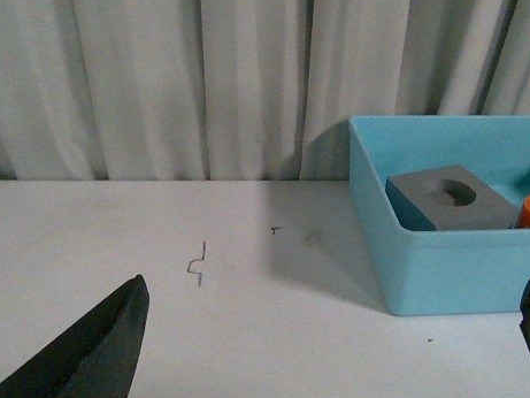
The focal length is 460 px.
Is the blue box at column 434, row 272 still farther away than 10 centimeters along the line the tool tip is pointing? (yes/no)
yes

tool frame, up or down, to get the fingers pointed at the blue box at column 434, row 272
It's down.

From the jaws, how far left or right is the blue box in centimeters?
Probably 11.8 centimeters right.

